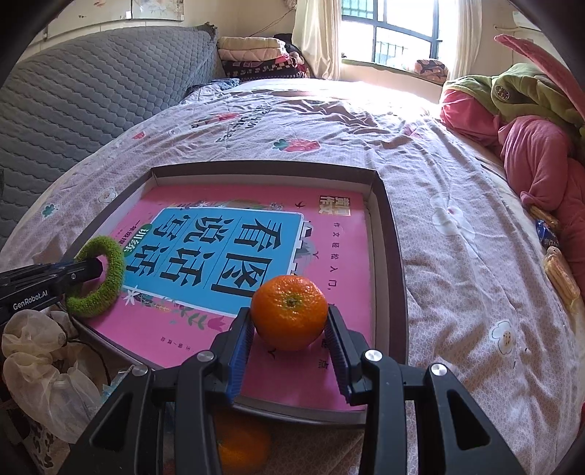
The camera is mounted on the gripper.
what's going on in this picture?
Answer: a black gripper is over a dark-rimmed tray with a pink and blue printed base, with a round orange thing between its fingers, on a bed with a flowery sheet in a bright room.
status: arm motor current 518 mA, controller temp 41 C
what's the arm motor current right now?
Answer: the arm motor current is 518 mA.
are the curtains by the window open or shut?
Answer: open
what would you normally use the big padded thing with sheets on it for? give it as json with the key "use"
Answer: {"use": "sleeping or lying on"}
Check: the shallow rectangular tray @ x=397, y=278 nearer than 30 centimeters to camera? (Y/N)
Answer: Y
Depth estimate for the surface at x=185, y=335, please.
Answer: The surface at x=185, y=335 sits about 12.7 centimeters away.
